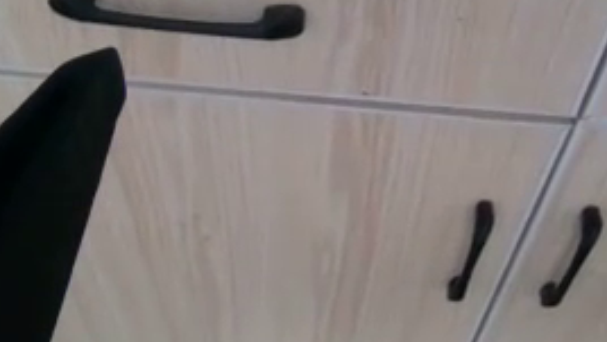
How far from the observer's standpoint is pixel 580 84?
0.403 meters

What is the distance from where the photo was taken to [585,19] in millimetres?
364

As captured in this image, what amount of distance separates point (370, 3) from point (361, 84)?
0.197 feet

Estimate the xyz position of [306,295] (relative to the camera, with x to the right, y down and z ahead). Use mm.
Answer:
(5, 102, 632)

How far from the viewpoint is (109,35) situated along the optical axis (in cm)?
41.2

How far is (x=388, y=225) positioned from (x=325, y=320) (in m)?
0.167

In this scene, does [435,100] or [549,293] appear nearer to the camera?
[435,100]

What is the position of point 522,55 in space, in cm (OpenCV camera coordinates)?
(11.6, -6.0, 38.9)

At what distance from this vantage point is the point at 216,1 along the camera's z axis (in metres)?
0.384

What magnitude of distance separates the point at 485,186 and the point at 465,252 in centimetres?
8.3

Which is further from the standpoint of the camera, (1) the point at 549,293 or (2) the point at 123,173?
(1) the point at 549,293

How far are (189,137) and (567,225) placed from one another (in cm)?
26.2

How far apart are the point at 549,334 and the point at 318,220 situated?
0.254 metres

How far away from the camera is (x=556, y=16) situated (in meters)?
0.365

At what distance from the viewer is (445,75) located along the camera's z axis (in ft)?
1.340

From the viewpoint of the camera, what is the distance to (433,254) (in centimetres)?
56.1

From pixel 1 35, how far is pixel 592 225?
1.254 ft

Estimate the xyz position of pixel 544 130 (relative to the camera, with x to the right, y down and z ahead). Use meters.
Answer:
(0.143, -0.023, 0.436)

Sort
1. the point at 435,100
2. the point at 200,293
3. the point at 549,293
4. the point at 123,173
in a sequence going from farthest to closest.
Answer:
the point at 200,293 → the point at 549,293 → the point at 123,173 → the point at 435,100

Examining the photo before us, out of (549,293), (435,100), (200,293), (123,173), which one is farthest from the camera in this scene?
(200,293)

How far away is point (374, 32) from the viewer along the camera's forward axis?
0.388 meters

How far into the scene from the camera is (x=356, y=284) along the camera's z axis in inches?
23.97
